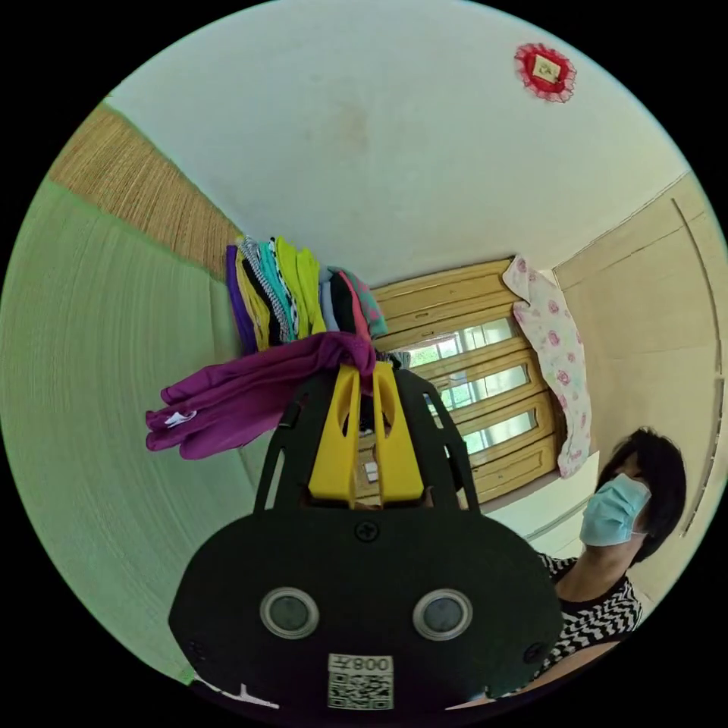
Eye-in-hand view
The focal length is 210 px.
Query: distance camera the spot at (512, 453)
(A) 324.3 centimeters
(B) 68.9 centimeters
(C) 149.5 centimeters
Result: (C)
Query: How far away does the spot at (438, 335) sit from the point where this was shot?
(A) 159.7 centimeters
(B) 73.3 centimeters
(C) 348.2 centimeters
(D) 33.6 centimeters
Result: (A)
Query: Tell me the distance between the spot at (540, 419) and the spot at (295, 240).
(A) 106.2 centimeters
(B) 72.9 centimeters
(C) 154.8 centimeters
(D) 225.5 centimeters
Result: (D)
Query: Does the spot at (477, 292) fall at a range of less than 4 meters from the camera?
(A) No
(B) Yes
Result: (B)
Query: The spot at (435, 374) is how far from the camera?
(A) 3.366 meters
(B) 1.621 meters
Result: (B)
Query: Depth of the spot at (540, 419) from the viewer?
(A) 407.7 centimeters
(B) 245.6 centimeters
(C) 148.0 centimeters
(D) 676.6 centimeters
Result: (C)
